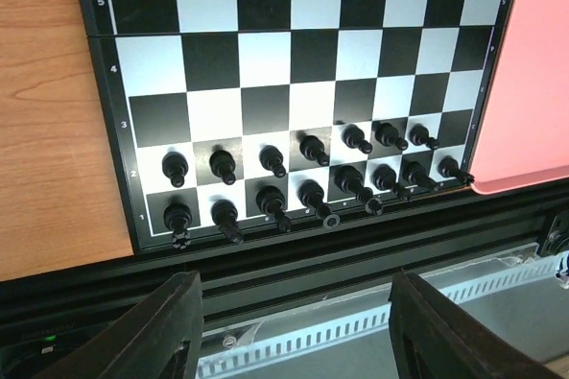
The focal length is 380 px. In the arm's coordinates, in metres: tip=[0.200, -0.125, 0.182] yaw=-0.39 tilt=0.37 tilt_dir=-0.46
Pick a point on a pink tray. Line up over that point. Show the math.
Pink tray: pixel (542, 133)
Where the gripper would land: (204, 111)
Gap right in the image ~ 0.323 m
Gap up in the image ~ -0.066 m
Image right, in the arm's axes = (cos(yaw), sin(yaw)) = (cos(-0.39), sin(-0.39)) = (0.925, -0.380)
Image up, in the arm's axes = (-sin(yaw), cos(yaw)) = (0.380, 0.925)
Move = gap right * image right + gap up * image up = 0.323 * (0.925, -0.380) + (-0.066) * (0.380, 0.925) = (0.274, -0.184) m
Target = tip + move = (0.200, -0.125) + (0.274, -0.184) = (0.474, -0.309) m
Length of the move = sqrt(0.274**2 + (-0.184)**2) = 0.330 m
Lined up to begin with (within 0.02 m)? 0.330 >= 0.02, so no
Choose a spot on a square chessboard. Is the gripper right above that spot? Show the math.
Square chessboard: pixel (242, 40)
Where the gripper would land: (204, 111)
Gap right in the image ~ 0.025 m
Gap up in the image ~ 0.039 m
Image right, in the arm's axes = (cos(yaw), sin(yaw)) = (cos(-0.39), sin(-0.39)) = (0.925, -0.380)
Image up, in the arm's axes = (-sin(yaw), cos(yaw)) = (0.380, 0.925)
Move = gap right * image right + gap up * image up = 0.025 * (0.925, -0.380) + 0.039 * (0.380, 0.925) = (0.038, 0.027) m
Target = tip + move = (0.200, -0.125) + (0.038, 0.027) = (0.238, -0.098) m
Length of the move = sqrt(0.038**2 + 0.027**2) = 0.047 m
Lined up (within 0.02 m)? 0.047 >= 0.02, so no
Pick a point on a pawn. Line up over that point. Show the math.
Pawn: pixel (352, 136)
Where the gripper would land: (204, 111)
Gap right in the image ~ 0.099 m
Gap up in the image ~ -0.030 m
Image right, in the arm's axes = (cos(yaw), sin(yaw)) = (cos(-0.39), sin(-0.39)) = (0.925, -0.380)
Image up, in the arm's axes = (-sin(yaw), cos(yaw)) = (0.380, 0.925)
Move = gap right * image right + gap up * image up = 0.099 * (0.925, -0.380) + (-0.030) * (0.380, 0.925) = (0.080, -0.065) m
Target = tip + move = (0.200, -0.125) + (0.080, -0.065) = (0.280, -0.190) m
Length of the move = sqrt(0.080**2 + (-0.065)**2) = 0.103 m
Lined up to begin with (within 0.02 m)? 0.103 >= 0.02, so no
